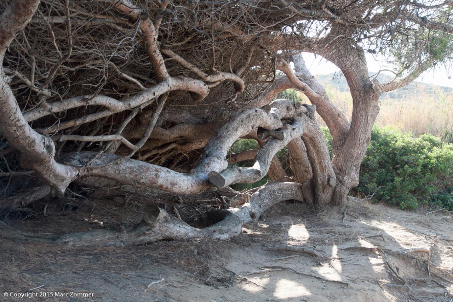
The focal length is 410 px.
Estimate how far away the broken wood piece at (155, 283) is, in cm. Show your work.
Opposite edges: (146, 287), (164, 279)
Actual span ≈ 17.5 cm
Apparent span = √((164 − 146)² + (287 − 279)²) = 20 px
Depth = focal length × actual span / apparent span = 410 × 17.5 / 20 = 358.8 cm
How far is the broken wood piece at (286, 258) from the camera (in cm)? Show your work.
Opposite edges: (270, 260), (299, 255)
Actual span ≈ 36.4 cm
Apparent span = √((299 − 270)² + (260 − 255)²) = 29 px
Depth = focal length × actual span / apparent span = 410 × 36.4 / 29 = 514.6 cm
